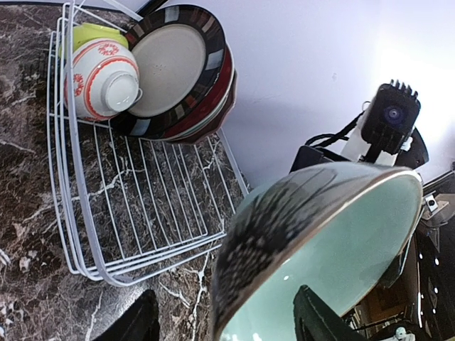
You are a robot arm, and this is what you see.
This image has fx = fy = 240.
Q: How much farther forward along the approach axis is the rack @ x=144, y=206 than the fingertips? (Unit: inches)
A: 9.8 inches
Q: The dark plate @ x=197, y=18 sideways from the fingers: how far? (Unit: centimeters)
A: left by 3.9 centimeters
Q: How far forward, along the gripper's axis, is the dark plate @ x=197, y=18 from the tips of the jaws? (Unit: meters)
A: 0.307 meters
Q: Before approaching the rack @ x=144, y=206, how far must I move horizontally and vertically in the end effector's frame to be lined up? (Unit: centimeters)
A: left by 12.4 centimeters, down by 11.1 centimeters
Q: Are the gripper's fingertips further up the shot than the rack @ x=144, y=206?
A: no
